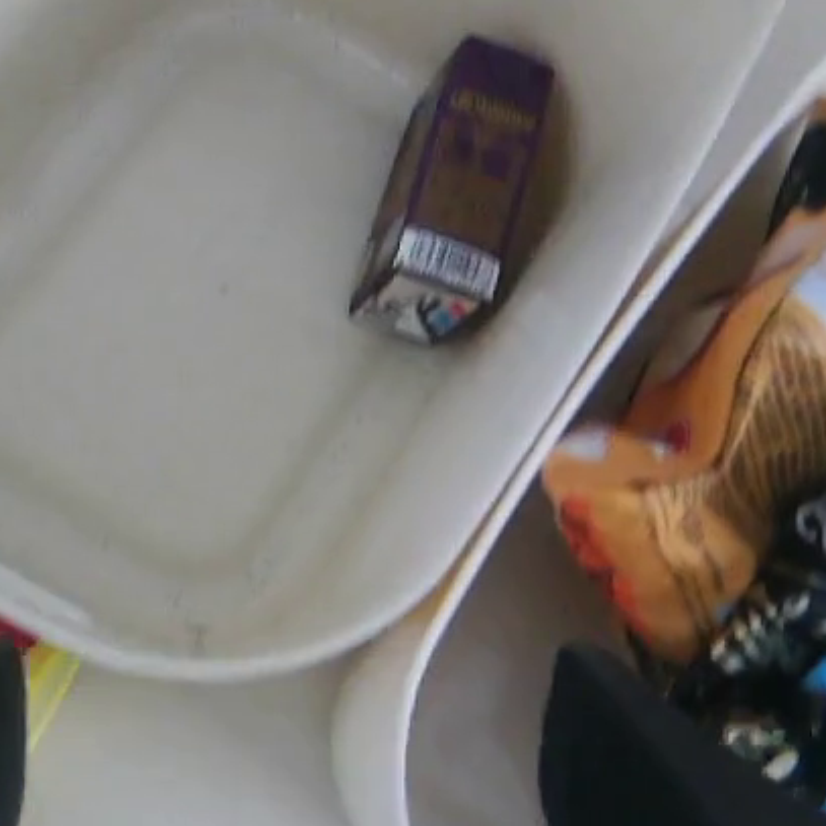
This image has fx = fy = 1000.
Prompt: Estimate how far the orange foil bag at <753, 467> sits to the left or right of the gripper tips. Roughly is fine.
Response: right: 10 cm

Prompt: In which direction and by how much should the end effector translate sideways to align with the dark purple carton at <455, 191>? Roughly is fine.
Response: right: 5 cm

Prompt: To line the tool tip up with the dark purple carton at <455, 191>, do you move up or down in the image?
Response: up

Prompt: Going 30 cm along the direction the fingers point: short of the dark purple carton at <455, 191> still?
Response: no

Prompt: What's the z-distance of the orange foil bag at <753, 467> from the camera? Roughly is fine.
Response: 22 cm

